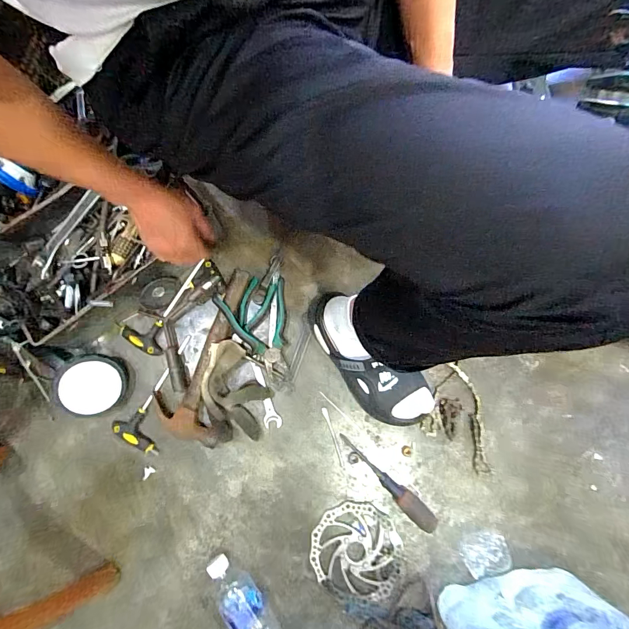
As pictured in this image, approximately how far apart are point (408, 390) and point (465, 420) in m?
0.137

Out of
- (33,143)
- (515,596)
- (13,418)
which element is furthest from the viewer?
(13,418)

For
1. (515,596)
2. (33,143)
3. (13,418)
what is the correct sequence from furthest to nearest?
(13,418)
(515,596)
(33,143)

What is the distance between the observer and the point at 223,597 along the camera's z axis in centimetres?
57.9

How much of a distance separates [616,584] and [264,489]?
620mm

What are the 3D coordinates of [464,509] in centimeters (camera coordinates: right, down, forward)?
(26.4, 34.3, 64.2)

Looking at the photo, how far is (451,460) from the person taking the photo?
0.657 m

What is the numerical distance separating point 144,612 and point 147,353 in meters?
0.432

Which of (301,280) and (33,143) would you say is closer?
(33,143)

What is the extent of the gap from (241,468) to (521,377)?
542mm

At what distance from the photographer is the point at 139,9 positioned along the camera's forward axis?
0.259 metres

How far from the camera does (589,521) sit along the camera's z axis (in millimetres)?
645

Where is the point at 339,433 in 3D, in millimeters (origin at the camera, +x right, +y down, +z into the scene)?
(46, 216, 664)

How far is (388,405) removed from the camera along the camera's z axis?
24.66 inches

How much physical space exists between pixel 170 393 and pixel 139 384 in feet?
0.201

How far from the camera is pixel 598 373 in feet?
2.223

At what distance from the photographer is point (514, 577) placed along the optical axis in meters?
0.615

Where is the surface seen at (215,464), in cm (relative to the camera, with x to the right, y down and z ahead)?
(-17.6, 26.7, 65.0)

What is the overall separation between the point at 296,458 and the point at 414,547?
0.249 m

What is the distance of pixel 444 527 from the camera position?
63.4 centimetres

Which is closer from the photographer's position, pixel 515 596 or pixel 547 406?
pixel 515 596

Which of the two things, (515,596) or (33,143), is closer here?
(33,143)

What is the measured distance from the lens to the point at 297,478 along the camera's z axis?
0.648 metres
